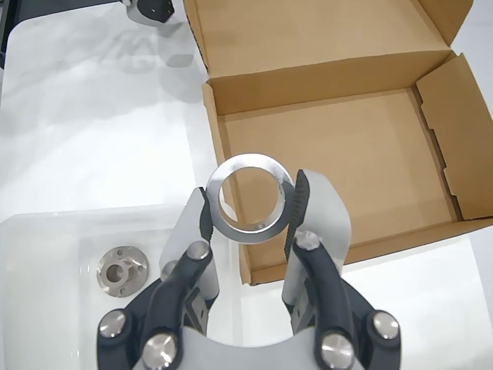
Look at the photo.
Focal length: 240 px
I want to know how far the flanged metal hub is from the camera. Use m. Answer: 0.260 metres.
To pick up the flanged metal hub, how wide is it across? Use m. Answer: Approximately 0.055 metres.
